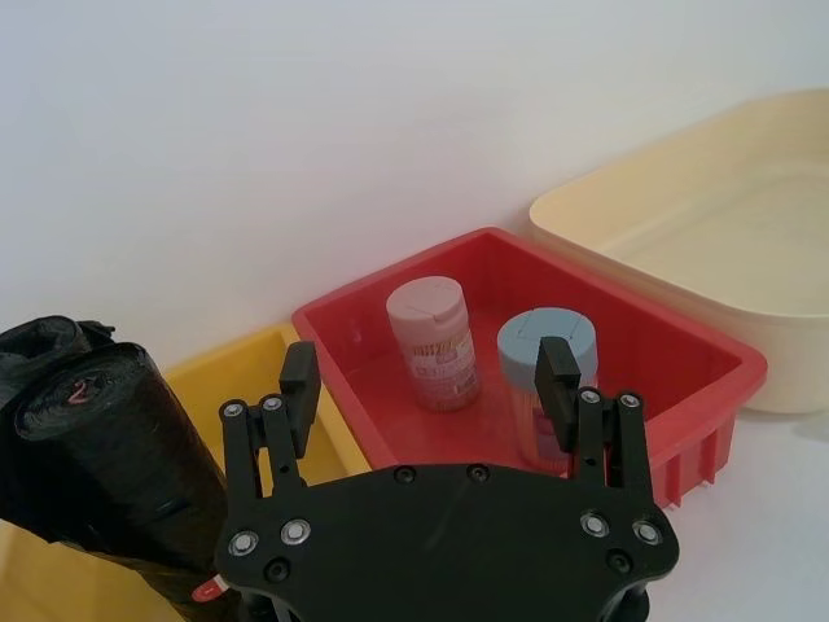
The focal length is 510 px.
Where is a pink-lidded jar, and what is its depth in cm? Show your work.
Pixel: (428, 307)
Opposite edges: (418, 278), (453, 409)
Size in the image = sqrt((453 - 418)^2 + (409 - 278)^2) = 136 px
Actual size: about 9.6 cm
Depth = focal length * actual size / size in the image = 510 * 9.6 / 136 = 36.0 cm
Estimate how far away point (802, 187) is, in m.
0.546
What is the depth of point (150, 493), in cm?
18.1
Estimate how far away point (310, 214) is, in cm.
37.1
